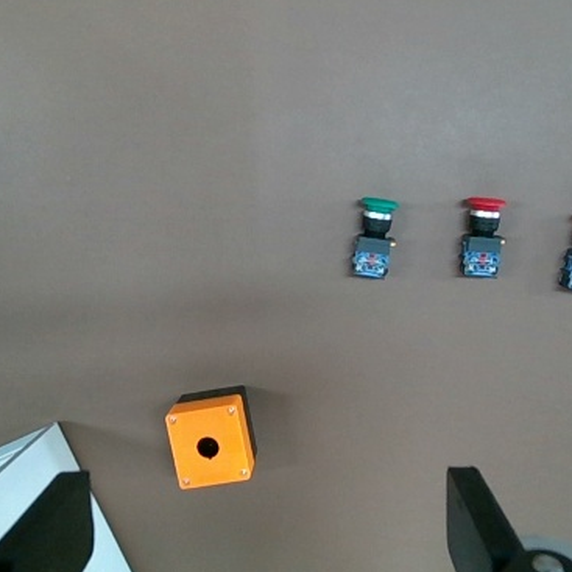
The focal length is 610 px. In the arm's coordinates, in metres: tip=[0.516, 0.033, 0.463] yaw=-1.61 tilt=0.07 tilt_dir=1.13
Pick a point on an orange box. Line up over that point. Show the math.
Orange box: pixel (209, 429)
Going straight down, the gripper lands at: (322, 276)
Offset right in the image ≈ -0.110 m
Offset up in the image ≈ -0.144 m
Image right, in the arm's axes = (cos(yaw), sin(yaw)) = (cos(-1.61), sin(-1.61)) = (-0.039, -0.999)
Image up, in the arm's axes = (-sin(yaw), cos(yaw)) = (0.999, -0.039)
Move = offset right × image right + offset up × image up = -0.110 × (-0.039, -0.999) + (-0.144) × (0.999, -0.039) = (-0.140, 0.116) m
Goal = tip + move = (0.516, 0.033) + (-0.140, 0.116) = (0.376, 0.149) m
Distance to move = √((-0.140)² + 0.116²) = 0.182 m
Lined up to begin with (within 0.02 m)? 0.182 ≥ 0.02, so no
